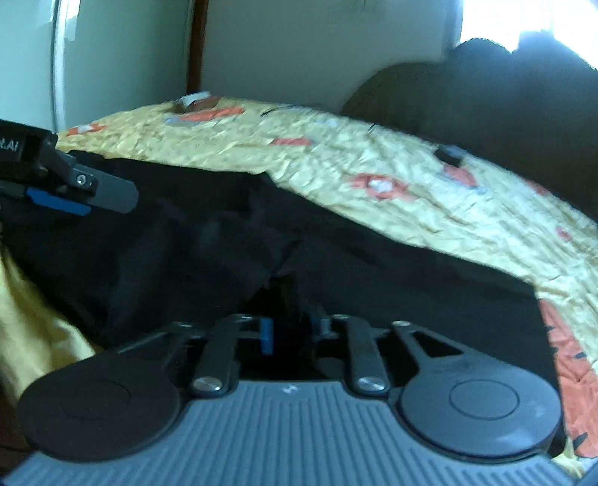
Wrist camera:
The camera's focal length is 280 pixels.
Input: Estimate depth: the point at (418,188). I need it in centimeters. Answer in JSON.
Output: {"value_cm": 37.6}
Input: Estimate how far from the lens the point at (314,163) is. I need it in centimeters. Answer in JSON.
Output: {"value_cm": 39.3}
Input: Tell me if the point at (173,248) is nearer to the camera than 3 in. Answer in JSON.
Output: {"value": false}
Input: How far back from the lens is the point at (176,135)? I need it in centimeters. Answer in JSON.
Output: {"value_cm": 43.7}
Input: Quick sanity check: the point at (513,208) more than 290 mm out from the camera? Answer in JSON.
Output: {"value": true}
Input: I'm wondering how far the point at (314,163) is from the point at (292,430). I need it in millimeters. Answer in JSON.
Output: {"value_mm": 380}
